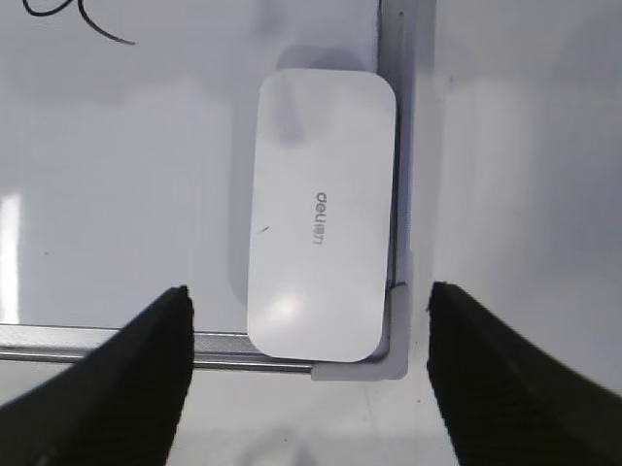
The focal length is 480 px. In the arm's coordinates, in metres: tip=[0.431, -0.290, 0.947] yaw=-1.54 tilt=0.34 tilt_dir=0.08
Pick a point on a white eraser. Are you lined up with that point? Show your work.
White eraser: pixel (320, 215)
Spot straight below the gripper: (308, 255)
Error right in the picture ≈ 0.006 m
Error up in the picture ≈ 0.018 m
Picture right, in the arm's axes = (cos(yaw), sin(yaw)) = (cos(-1.54), sin(-1.54)) = (0.031, -1.000)
Picture up, in the arm's axes = (-sin(yaw), cos(yaw)) = (1.000, 0.031)
Move = error right × picture right + error up × picture up = 0.006 × (0.031, -1.000) + 0.018 × (1.000, 0.031) = (0.018, -0.005) m
Target = tip + move = (0.431, -0.290) + (0.018, -0.005) = (0.449, -0.295) m
Length of the move = √(0.018² + (-0.005)²) = 0.019 m
Lined up (within 0.02 m)? 0.019 < 0.02, so yes
